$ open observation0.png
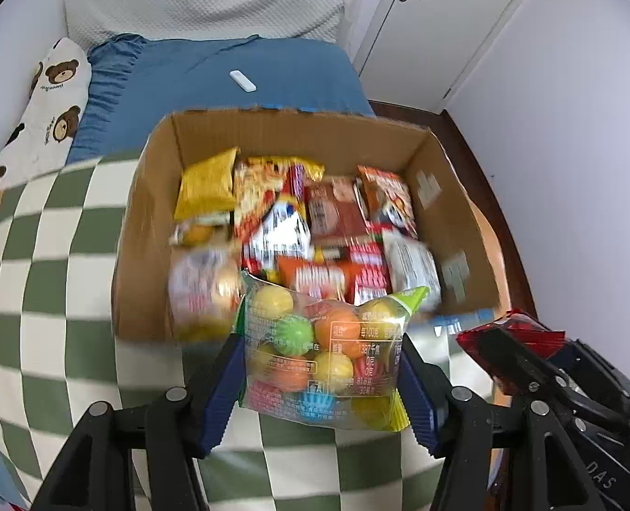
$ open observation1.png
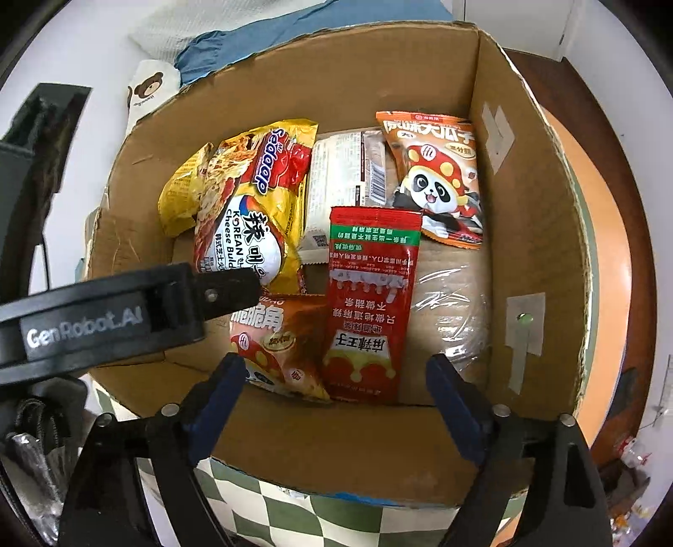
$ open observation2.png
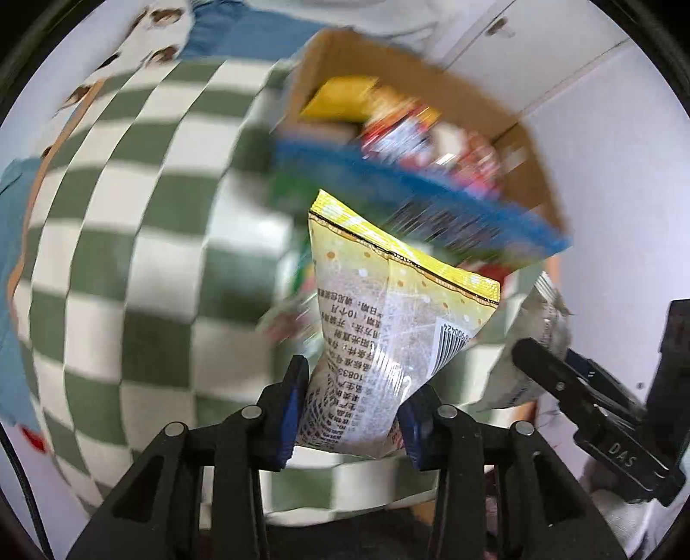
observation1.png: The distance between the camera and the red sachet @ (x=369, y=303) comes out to 16.0 cm.
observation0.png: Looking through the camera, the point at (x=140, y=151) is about 35.4 cm away.
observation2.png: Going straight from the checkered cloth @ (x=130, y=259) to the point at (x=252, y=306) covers 14.3 cm.
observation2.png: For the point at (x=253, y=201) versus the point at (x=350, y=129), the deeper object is the point at (x=350, y=129).
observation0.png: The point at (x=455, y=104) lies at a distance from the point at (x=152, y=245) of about 241.6 cm.
